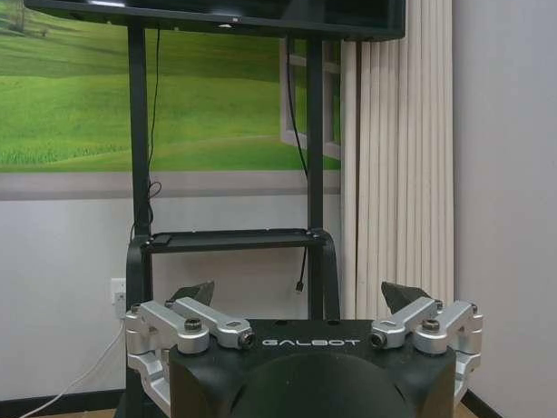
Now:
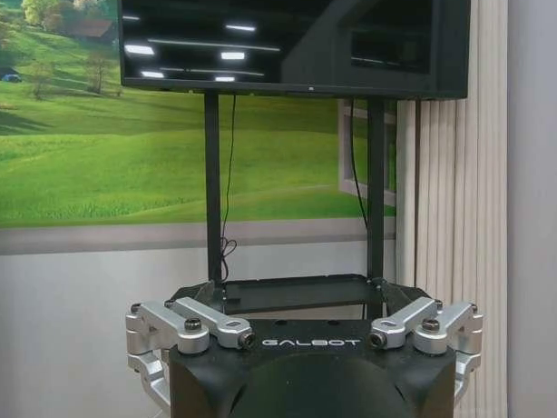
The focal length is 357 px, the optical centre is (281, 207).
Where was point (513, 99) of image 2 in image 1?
[458, 46]
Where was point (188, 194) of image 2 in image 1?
[120, 141]
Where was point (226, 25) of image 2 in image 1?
out of view
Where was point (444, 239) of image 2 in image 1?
[386, 189]
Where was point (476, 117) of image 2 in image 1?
[419, 63]
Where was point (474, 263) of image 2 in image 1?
[419, 215]
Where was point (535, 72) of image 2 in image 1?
[477, 14]
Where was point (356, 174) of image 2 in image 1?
[296, 124]
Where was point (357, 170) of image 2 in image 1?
[297, 119]
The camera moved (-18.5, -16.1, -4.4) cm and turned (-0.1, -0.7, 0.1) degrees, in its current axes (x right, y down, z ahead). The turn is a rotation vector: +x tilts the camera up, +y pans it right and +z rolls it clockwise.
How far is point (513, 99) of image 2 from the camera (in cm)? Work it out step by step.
Match in image 1: (458, 46)
Lens distortion: small
Without the rotation = (458, 46) rotated by (0.1, 0.7, -0.1) degrees = (463, 44)
Parallax in y = 44 − 99 = -55 px
Pixels from centre = 44 − 207 = -163 px
Depth = (focal length × move down − pixels from centre × move ahead) ÷ parallax = (357 × (-16.1) − (-163) × (-4.4)) ÷ (-55) = (-5747.7 − 717.2) ÷ (-55) = -6464.9 ÷ (-55) = 117.5 cm
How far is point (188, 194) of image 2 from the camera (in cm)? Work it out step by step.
Match in image 1: (120, 141)
Lens distortion: small
Without the rotation = (120, 141) rotated by (0.1, 0.7, -0.1) degrees = (125, 141)
Parallax in x = 125 − 188 = -63 px
Pixels from centre = 125 − 281 = -156 px
Depth = (focal length × move right − pixels from centre × move ahead) ÷ parallax = (357 × (-18.5) − (-156) × (-4.4)) ÷ (-63) = (-6604.5 − 686.4) ÷ (-63) = -7290.9 ÷ (-63) = 115.7 cm
